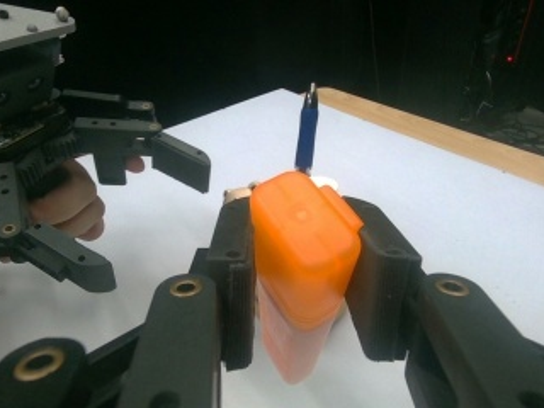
Can you tell if the spot at pixel (277,145) is more than 29 inches away from the camera? Yes or no?

no

checking depth order, the spot at pixel (118,157) or the spot at pixel (169,56) nearer the camera?

spot at pixel (118,157)

Taking the spot at pixel (162,264) as the reference, how far behind it is the spot at pixel (175,79) in depth in inches? Just the number.

28.5

